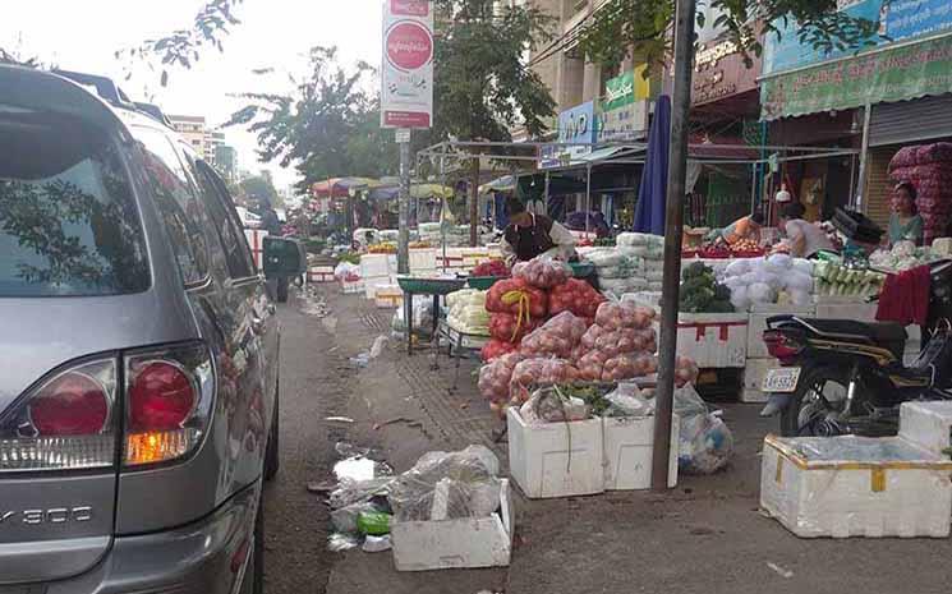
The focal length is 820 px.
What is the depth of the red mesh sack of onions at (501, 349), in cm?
712.9
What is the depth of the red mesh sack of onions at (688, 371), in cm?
604.7
